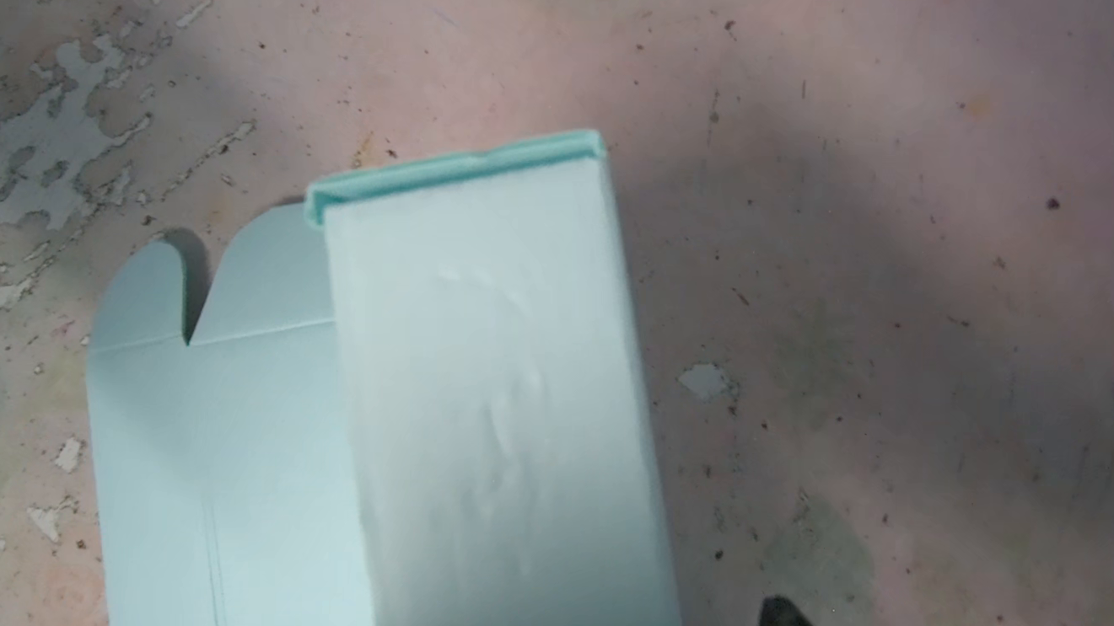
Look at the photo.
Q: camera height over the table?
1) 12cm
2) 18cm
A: 2)
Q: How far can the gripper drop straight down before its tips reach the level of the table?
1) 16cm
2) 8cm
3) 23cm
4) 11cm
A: 2)
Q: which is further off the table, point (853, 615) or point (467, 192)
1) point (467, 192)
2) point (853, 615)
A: 1)
